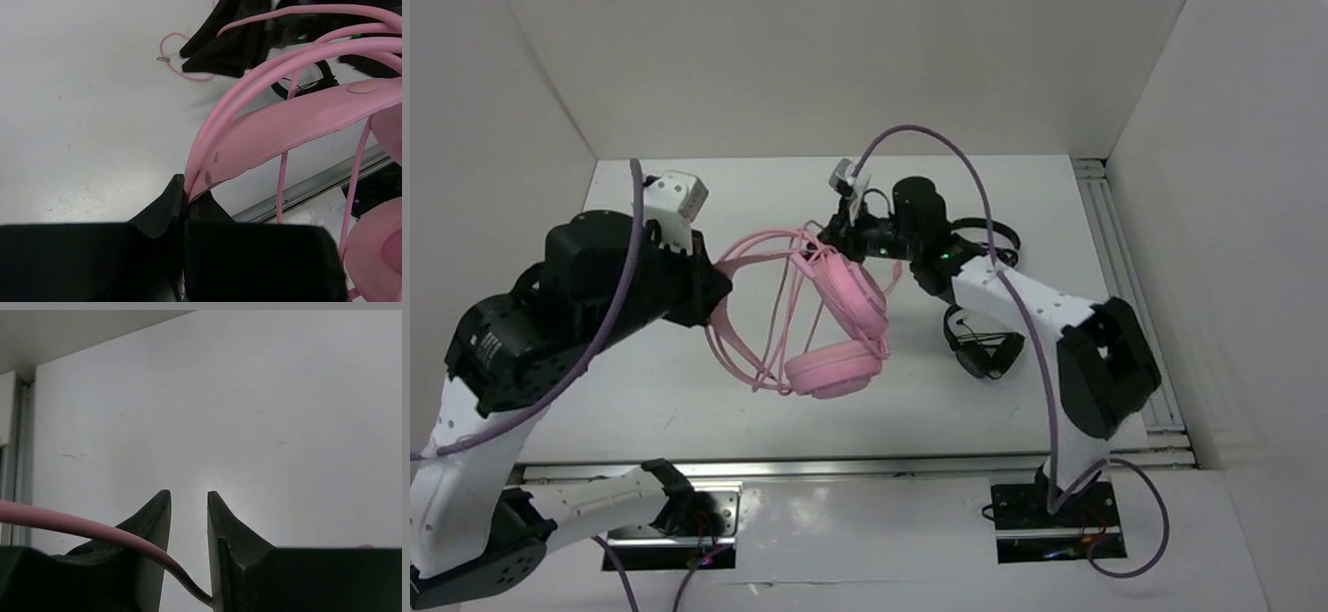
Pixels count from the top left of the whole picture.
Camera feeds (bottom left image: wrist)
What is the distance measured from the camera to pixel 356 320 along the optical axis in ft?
1.712

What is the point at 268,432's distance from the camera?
0.436 metres

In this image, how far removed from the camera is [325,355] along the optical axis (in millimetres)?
492

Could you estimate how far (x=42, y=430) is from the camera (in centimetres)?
51.7

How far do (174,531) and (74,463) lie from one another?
20.5 cm

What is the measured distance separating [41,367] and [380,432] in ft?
2.088

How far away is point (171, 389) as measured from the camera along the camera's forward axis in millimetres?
513

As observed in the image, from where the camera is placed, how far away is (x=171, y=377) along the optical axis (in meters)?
0.527

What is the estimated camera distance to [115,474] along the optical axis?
1.455ft

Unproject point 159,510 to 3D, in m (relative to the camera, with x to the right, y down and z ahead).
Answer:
(-0.016, 0.019, 0.116)

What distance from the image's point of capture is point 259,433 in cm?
43.8

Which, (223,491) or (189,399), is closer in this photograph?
(223,491)

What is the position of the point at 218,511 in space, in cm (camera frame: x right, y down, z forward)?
(0.7, 1.9, 11.1)

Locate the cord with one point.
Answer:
(42, 515)

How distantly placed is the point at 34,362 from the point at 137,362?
23.2 centimetres

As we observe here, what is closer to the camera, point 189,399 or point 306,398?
point 306,398

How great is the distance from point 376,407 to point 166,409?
12.56 inches

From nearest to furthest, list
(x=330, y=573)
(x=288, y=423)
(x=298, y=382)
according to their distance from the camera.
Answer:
1. (x=330, y=573)
2. (x=288, y=423)
3. (x=298, y=382)
